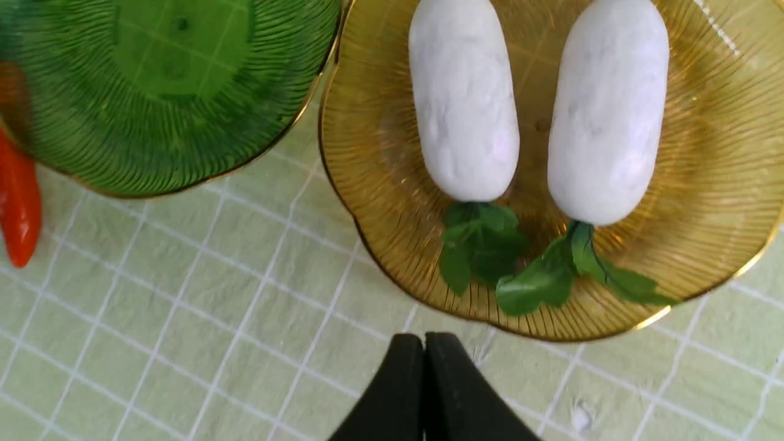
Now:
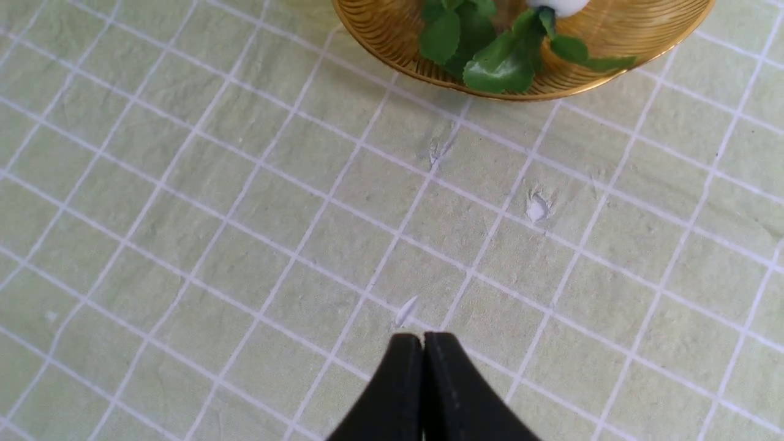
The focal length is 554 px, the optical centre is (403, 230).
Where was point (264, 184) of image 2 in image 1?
[308, 390]
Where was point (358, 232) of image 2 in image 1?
hidden
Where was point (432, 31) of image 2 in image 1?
[462, 255]
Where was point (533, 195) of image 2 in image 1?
[577, 404]
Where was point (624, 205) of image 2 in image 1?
[672, 417]
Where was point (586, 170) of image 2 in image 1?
[632, 379]
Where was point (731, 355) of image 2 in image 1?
out of view
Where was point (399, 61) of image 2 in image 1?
[430, 277]
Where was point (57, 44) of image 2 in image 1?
[98, 242]
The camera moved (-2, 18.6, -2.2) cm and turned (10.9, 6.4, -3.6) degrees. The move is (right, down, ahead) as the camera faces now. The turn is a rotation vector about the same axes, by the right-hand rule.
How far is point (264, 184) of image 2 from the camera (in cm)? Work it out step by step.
Same point in image 1: (308, 390)
Lens distortion: small
Corrected for the turn = (308, 390) rotated by (-10.9, -6.4, 3.6) degrees = (218, 510)
Parallax in y = 510 - 184 = 326 px
Pixels from centre = 510 - 230 = 280 px
Depth = (focal length * move down - pixels from centre * move ahead) / parallax = (554 * 18.6 - 280 * (-2.2)) / 326 = (10304.4 - (-616)) / 326 = 10920.4 / 326 = 33.5 cm
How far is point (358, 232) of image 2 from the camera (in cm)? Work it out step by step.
Same point in image 1: hidden, so can't triangulate
Depth ~ 32.8 cm
